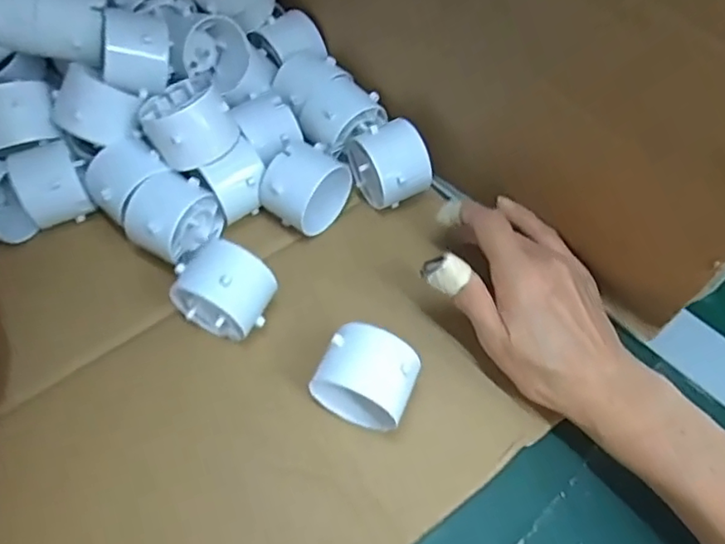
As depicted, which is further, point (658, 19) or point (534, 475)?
point (534, 475)

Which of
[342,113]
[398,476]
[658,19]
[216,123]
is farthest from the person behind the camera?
[342,113]

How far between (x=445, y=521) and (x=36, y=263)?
297 millimetres

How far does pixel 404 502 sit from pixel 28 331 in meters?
0.25

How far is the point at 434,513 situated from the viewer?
310 millimetres

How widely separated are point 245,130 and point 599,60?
0.703 feet

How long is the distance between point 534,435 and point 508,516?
1.75 inches

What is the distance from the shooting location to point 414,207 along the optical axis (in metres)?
0.41

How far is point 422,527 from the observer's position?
0.31 metres

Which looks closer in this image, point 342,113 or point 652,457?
point 652,457

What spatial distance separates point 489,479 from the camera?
12.49 inches

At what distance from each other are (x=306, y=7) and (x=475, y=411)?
0.30 meters

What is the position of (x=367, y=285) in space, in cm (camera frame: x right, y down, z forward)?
(0.3, 0.9, 37.4)

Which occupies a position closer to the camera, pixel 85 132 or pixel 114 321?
pixel 85 132

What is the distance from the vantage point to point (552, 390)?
0.997 ft

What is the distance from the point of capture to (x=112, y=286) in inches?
15.99

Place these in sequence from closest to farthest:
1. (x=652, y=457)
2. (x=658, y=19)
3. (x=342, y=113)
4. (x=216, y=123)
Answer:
(x=658, y=19) → (x=652, y=457) → (x=216, y=123) → (x=342, y=113)

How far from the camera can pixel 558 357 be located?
11.79 inches

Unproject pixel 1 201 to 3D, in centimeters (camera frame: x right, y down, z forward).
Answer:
(-22.1, -4.3, 36.6)

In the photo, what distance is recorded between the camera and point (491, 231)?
318mm

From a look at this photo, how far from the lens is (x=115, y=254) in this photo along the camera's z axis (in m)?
0.41

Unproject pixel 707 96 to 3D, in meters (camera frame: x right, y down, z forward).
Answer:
(0.126, -0.064, 0.218)

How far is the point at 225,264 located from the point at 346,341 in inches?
3.06
